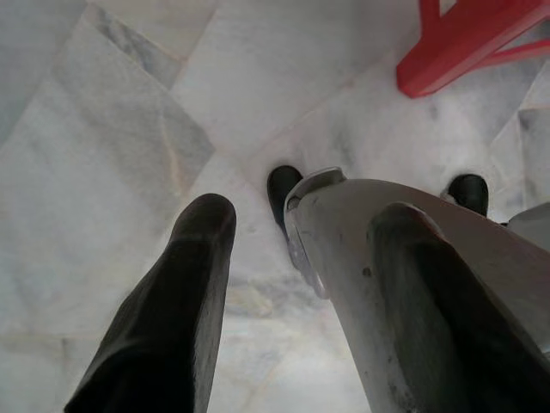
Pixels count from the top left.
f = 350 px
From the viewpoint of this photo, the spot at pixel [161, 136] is 24.3 inches away.
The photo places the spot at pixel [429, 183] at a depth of 24.6 inches.
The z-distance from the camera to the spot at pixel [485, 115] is 24.0 inches.
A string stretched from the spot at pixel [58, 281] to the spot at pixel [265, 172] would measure 17.4 inches.
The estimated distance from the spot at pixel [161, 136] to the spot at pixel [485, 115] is 22.5 inches.
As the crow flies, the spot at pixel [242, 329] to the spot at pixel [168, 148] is 14.1 inches.
